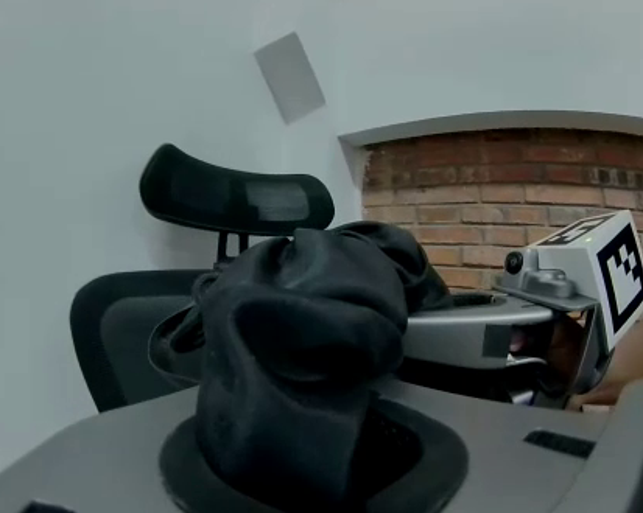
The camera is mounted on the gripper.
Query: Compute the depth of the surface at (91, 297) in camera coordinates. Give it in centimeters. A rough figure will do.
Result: About 23 centimeters
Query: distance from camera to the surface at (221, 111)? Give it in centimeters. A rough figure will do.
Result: About 45 centimeters
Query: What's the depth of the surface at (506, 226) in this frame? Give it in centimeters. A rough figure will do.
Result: About 53 centimeters
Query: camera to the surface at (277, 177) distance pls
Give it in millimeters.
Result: About 458 millimeters
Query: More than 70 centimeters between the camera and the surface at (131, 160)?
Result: No
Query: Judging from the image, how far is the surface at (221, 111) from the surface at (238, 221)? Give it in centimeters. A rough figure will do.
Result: About 29 centimeters
